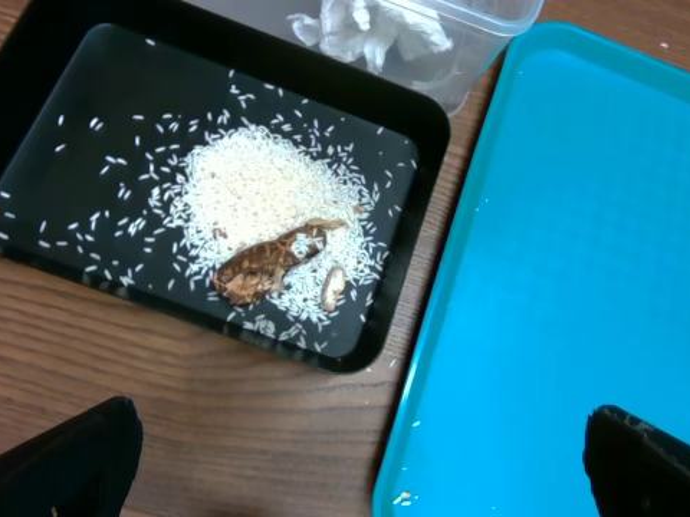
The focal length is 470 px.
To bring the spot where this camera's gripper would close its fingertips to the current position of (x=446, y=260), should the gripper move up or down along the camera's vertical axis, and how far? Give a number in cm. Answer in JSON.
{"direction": "up", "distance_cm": 3.2}

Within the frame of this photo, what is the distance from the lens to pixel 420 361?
0.966ft

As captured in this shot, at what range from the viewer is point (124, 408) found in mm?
92

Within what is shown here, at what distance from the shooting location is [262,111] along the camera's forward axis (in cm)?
32.7

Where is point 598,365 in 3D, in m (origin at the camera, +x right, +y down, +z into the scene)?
(0.176, 0.074, 0.315)

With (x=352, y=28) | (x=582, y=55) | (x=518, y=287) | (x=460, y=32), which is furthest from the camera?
(x=582, y=55)

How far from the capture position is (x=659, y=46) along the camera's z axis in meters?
0.385

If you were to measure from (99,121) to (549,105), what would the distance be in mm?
326

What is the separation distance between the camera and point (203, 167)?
1.028 ft

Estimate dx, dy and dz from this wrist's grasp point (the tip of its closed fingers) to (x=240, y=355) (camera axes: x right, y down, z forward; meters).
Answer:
(-0.068, 0.026, 0.198)

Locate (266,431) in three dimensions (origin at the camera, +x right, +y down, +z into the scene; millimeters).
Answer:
(-47, 105, 285)

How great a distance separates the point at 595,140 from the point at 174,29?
31.8 cm

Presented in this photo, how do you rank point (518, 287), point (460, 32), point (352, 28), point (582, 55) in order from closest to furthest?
point (460, 32) < point (352, 28) < point (518, 287) < point (582, 55)

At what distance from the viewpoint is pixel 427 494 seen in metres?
0.285

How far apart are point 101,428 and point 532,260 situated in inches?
11.88

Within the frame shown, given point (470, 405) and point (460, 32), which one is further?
point (470, 405)

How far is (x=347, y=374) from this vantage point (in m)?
0.284

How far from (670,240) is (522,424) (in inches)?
7.27

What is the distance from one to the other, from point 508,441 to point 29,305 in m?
0.309

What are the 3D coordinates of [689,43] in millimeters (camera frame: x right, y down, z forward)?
(300, -187, 390)

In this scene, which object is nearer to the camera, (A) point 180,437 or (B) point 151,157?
(A) point 180,437

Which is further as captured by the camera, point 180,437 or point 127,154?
point 127,154

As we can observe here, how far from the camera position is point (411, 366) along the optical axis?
0.959 feet

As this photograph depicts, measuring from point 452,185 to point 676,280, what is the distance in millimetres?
184

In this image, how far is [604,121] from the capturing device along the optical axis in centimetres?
36.0

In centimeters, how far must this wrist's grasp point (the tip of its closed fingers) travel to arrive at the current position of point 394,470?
21.1

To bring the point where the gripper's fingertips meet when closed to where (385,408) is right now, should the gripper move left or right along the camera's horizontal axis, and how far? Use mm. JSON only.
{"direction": "right", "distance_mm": 23}
